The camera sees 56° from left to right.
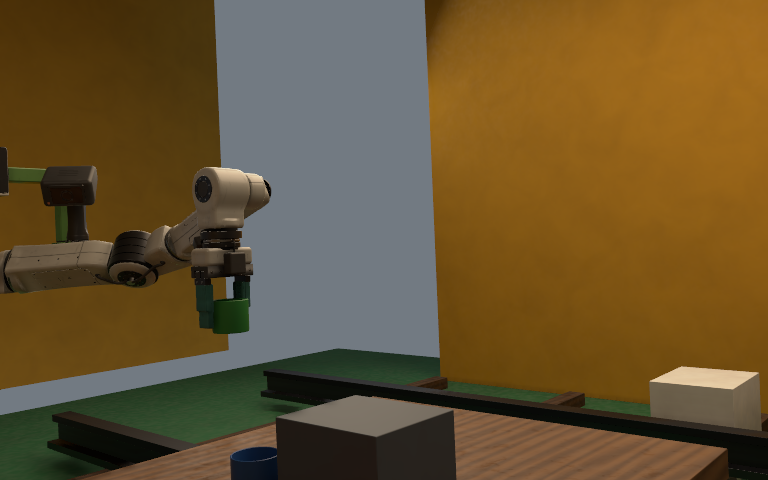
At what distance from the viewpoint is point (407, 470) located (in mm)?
1119

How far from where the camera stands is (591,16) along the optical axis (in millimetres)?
5238

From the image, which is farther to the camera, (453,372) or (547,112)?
(453,372)

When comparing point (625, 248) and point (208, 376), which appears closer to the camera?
point (625, 248)

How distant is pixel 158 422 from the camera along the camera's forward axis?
16.781 feet

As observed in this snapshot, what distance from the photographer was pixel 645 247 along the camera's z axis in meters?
5.020

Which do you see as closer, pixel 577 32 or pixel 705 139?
pixel 705 139

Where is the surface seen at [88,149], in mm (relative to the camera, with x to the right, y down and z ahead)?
(-3047, -933, 7379)

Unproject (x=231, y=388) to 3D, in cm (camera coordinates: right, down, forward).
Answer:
(-133.1, 129.6, 624.6)

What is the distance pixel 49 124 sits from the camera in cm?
708.6

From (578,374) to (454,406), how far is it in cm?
147.5

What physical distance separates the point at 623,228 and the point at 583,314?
0.711 metres

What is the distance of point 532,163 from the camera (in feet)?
18.326

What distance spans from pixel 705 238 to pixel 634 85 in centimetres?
117.6

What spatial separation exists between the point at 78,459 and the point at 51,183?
3.366m

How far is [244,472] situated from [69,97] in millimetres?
6941

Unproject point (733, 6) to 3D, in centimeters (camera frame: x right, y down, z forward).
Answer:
(225.0, -150.3, 460.7)

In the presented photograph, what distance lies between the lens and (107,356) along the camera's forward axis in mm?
7458

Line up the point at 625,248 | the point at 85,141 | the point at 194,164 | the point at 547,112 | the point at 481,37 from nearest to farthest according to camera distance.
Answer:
the point at 625,248 → the point at 547,112 → the point at 481,37 → the point at 85,141 → the point at 194,164

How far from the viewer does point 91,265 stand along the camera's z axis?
1414 millimetres

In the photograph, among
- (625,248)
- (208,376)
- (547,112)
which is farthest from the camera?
(208,376)

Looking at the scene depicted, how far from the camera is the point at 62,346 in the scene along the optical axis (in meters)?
7.108

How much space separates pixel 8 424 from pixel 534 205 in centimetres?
426.3
